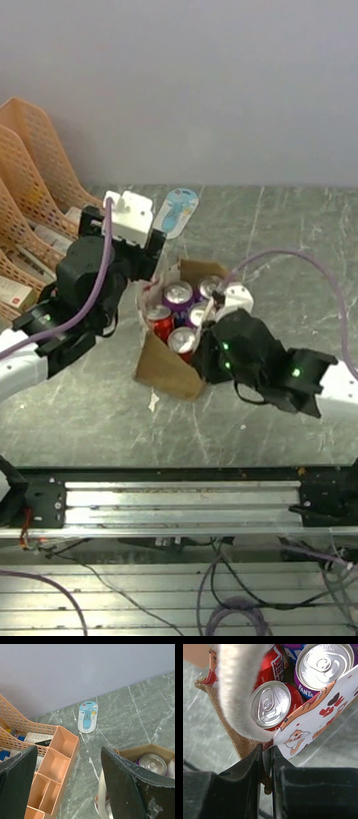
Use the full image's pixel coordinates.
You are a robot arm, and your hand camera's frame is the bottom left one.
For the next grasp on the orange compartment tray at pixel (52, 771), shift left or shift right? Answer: left
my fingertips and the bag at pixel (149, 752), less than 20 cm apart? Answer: No
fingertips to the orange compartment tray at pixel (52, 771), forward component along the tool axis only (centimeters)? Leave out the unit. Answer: 10.9
